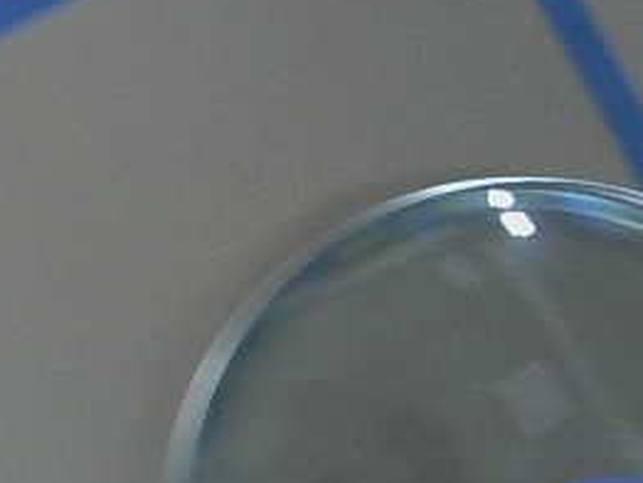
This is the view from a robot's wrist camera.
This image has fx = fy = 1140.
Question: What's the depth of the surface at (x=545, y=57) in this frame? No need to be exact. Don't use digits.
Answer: eleven inches

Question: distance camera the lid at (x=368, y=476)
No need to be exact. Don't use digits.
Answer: twelve inches

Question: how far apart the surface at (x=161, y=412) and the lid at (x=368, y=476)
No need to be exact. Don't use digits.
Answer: two inches

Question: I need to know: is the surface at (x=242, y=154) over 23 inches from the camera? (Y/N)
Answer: N

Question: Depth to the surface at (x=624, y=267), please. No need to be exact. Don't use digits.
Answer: twelve inches

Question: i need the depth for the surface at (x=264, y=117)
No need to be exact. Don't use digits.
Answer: eleven inches

